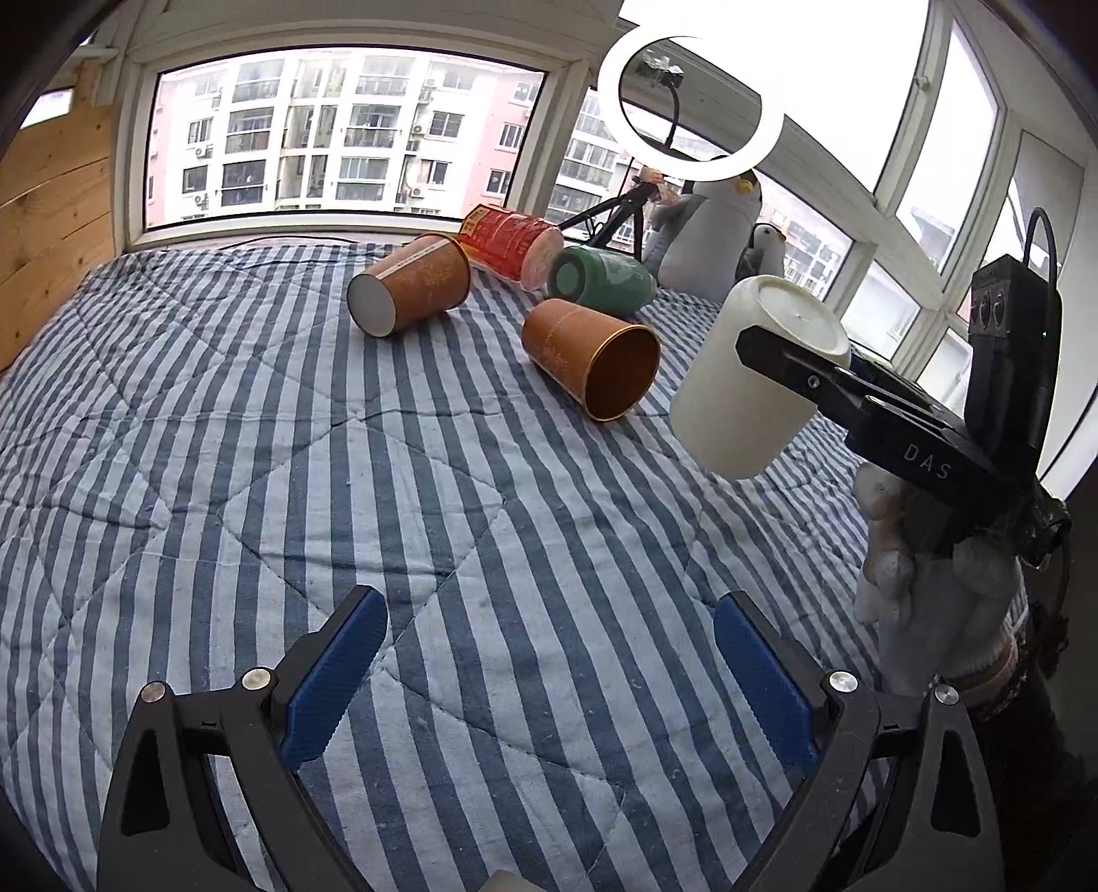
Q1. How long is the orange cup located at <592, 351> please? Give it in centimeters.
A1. 10.3 cm

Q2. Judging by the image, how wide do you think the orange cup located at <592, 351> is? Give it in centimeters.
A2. 5.9 cm

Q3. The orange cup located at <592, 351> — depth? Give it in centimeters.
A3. 25.5 cm

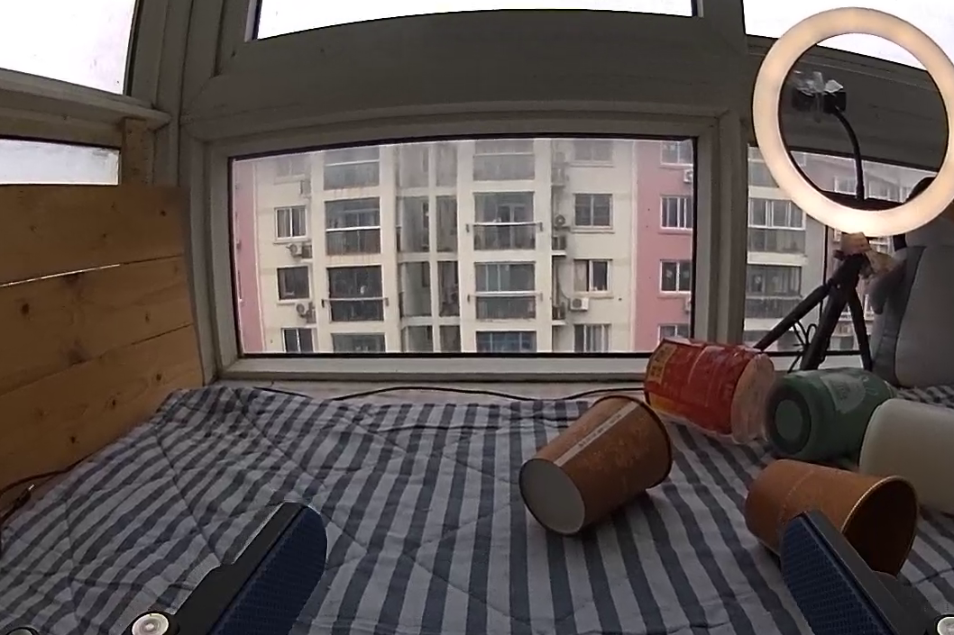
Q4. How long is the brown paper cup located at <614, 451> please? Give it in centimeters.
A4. 10.3 cm

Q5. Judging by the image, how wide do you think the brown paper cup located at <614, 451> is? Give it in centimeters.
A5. 5.9 cm

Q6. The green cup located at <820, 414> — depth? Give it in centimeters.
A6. 40.0 cm

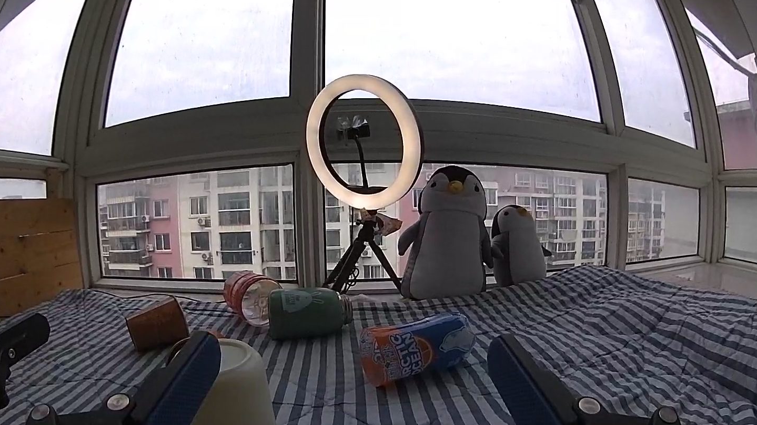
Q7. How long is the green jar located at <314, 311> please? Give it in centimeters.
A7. 12.6 cm

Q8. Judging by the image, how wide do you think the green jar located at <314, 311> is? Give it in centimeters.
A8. 7.4 cm

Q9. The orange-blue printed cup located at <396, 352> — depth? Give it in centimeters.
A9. 31.8 cm

